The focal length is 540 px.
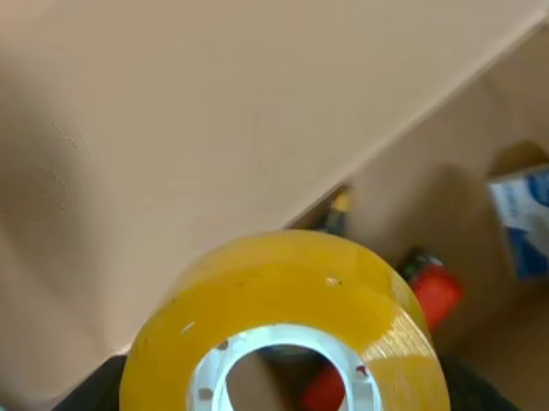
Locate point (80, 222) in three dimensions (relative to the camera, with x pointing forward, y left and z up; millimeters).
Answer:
(195, 70, -6)

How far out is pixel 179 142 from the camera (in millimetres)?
186

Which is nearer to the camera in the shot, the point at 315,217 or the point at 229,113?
the point at 229,113

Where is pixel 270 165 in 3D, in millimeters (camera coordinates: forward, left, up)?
(181, 1, 13)

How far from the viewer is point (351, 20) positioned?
172mm

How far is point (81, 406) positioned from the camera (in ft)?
0.244

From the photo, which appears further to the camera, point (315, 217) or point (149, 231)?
point (315, 217)

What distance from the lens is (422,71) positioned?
169mm

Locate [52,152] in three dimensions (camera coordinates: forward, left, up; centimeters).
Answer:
(19.5, 8.0, 1.9)

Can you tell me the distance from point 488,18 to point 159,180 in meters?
0.120

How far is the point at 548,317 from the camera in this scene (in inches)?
9.93

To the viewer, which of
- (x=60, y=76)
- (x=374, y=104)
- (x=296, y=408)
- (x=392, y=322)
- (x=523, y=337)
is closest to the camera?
(x=392, y=322)

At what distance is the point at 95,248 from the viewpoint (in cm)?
19.5

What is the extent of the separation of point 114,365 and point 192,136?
0.110 meters

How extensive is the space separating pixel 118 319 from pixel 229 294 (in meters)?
0.130

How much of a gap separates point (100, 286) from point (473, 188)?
0.610ft

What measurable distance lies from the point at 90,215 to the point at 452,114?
177 mm

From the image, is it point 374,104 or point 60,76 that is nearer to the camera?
point 374,104

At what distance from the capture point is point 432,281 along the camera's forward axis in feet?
0.798

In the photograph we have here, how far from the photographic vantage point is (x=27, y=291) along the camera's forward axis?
19.0cm

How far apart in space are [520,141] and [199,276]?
230mm

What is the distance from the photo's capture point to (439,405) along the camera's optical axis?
7.7cm

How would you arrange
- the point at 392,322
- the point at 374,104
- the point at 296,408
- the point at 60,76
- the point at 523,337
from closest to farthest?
the point at 392,322, the point at 374,104, the point at 60,76, the point at 523,337, the point at 296,408
